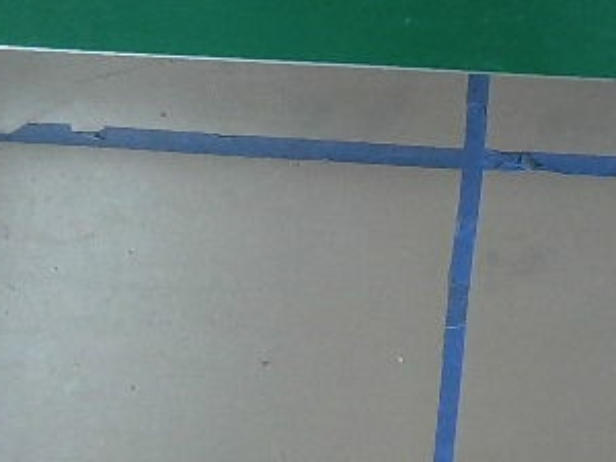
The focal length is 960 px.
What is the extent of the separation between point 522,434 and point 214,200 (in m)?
0.20

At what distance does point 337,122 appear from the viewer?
0.45m

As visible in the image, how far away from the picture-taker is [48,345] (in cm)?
48.2

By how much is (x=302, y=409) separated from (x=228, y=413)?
0.04 m

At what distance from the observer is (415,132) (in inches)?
17.64

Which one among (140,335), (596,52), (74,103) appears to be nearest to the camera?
(596,52)

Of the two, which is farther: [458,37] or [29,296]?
[29,296]

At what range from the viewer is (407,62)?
0.37m

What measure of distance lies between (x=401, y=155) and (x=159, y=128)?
4.53 inches

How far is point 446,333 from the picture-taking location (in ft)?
1.55

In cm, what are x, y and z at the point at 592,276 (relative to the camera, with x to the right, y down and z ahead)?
(13.9, 2.2, 46.4)

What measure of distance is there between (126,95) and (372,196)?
0.12 meters

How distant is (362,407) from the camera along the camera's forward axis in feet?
1.59

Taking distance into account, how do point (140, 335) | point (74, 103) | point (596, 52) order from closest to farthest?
1. point (596, 52)
2. point (74, 103)
3. point (140, 335)

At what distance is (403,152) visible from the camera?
45.1 centimetres

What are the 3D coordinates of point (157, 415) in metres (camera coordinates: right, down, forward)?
(-0.076, 0.094, 0.491)

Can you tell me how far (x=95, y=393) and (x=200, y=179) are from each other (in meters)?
0.12

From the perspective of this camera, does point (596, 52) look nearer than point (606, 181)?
Yes

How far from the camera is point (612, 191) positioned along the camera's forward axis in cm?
45.2

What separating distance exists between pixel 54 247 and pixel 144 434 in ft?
0.35

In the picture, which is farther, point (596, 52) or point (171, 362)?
point (171, 362)

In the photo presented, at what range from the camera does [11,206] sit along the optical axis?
0.46m

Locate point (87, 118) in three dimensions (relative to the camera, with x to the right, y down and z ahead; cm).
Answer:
(-10.4, -5.3, 45.1)
